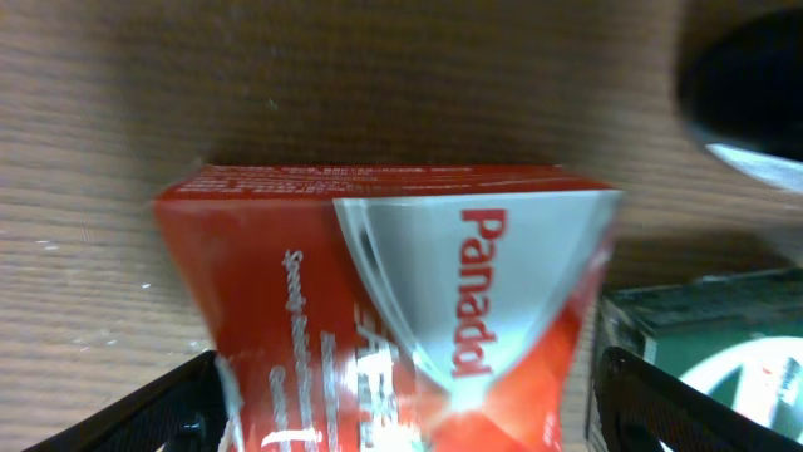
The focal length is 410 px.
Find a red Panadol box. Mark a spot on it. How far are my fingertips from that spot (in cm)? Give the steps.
Where the fingertips would meet: pixel (399, 371), depth ≈ 9.5 cm
Red Panadol box: pixel (394, 281), depth ≈ 7.4 cm
Ahead = object depth - fingertip depth = 7.4 - 9.5 = -2.1 cm
Right of the fingertips ≈ -0.1 cm
Down from the fingertips ≈ -2.4 cm
Straight-line distance = √(ahead² + right² + down²) = √((-2.1)² + (-0.1)² + (-2.4)²) = 3.2 cm
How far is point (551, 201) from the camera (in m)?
0.07
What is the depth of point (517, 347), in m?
0.08
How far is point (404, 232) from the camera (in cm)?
7.2
